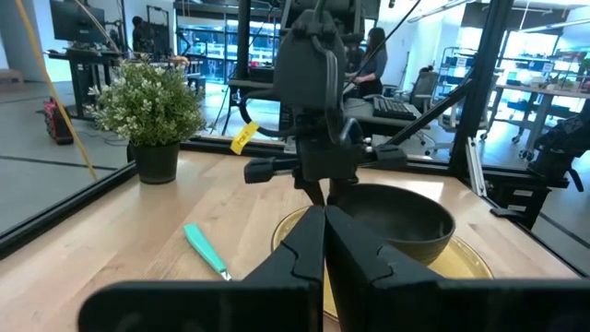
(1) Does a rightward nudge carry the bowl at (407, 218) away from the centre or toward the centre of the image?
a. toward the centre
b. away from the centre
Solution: b.
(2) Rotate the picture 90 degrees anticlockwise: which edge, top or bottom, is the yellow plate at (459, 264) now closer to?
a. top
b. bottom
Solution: a.
